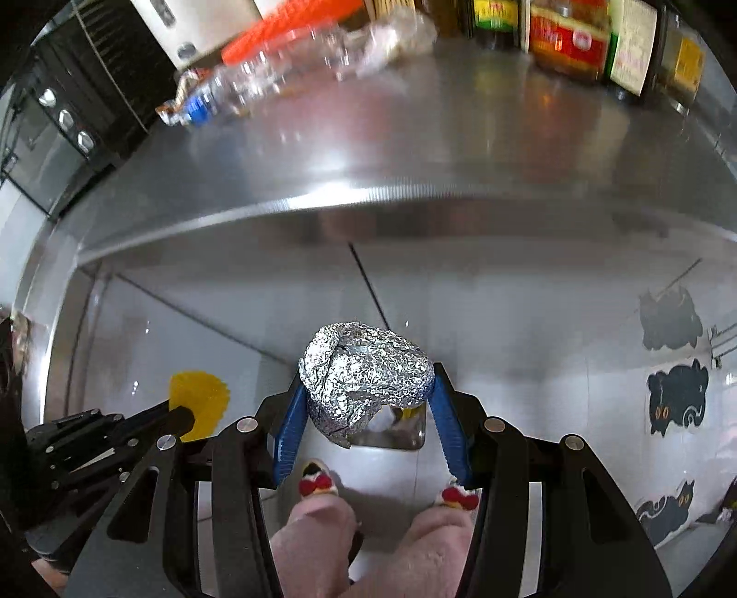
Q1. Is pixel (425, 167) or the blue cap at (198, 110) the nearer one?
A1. Pixel (425, 167).

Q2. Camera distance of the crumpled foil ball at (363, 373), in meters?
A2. 0.097 m.

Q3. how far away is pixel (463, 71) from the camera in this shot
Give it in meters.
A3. 0.174 m.

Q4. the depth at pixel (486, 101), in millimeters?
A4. 148 mm.

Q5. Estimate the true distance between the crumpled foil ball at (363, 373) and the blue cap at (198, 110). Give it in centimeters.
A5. 26.3 cm.

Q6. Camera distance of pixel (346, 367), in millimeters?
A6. 98 mm.

